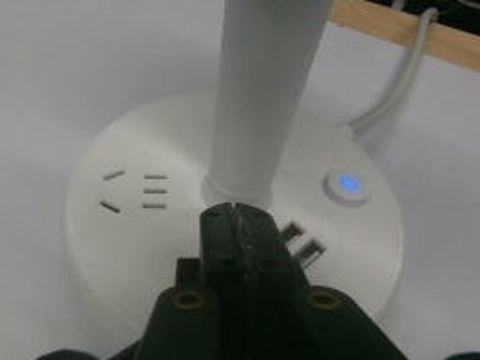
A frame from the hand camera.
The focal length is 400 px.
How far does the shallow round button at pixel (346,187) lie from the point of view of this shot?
Approximately 13.6 cm.
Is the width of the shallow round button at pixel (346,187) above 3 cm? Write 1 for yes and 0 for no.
0
